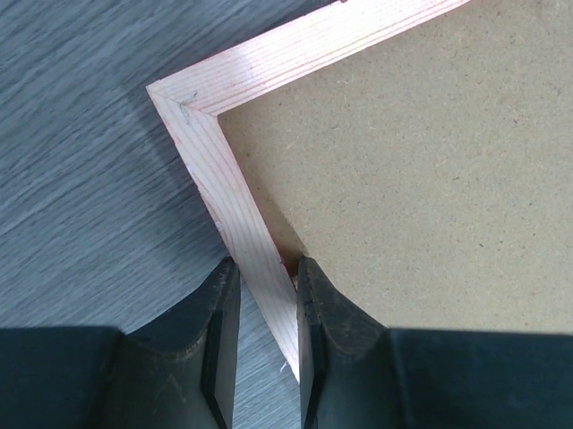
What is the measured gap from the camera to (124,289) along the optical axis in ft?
0.49

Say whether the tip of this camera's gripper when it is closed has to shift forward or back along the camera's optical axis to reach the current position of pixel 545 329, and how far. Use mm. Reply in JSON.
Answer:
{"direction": "forward", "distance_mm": 43}

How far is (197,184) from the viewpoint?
0.422ft

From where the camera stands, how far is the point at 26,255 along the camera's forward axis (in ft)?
0.45

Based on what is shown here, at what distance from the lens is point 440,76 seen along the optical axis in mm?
135

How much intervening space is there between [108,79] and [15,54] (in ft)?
0.09

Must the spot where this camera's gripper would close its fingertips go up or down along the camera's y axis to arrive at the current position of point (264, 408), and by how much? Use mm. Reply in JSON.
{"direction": "down", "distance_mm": 76}

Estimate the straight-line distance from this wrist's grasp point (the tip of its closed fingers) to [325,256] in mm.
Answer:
24

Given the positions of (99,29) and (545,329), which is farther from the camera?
(545,329)

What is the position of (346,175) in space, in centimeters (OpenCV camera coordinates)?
(2.2, -1.4, 14.1)

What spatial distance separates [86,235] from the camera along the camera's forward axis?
0.456 ft

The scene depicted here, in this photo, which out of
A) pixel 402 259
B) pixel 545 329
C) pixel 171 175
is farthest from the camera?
pixel 545 329

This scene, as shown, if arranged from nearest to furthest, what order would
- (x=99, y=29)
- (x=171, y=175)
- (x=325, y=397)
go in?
(x=325, y=397), (x=99, y=29), (x=171, y=175)

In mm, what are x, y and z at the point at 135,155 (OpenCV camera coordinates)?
(-53, -21, 133)

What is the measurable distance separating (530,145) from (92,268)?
0.17m

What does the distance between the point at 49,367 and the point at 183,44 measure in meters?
0.12

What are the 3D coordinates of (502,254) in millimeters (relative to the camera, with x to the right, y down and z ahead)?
(93, 17, 170)

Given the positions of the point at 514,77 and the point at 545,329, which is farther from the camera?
the point at 545,329

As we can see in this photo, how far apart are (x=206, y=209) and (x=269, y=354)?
7.6 cm

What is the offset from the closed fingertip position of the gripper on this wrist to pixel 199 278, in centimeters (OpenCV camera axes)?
(-2.7, 0.7, 0.6)

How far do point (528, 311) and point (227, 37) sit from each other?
180 mm

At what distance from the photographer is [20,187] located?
0.421ft

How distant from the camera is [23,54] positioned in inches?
4.54

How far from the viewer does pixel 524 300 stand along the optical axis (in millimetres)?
182

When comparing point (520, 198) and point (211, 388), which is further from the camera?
point (520, 198)

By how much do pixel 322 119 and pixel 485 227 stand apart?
0.280ft

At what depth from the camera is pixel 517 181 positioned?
0.16 metres
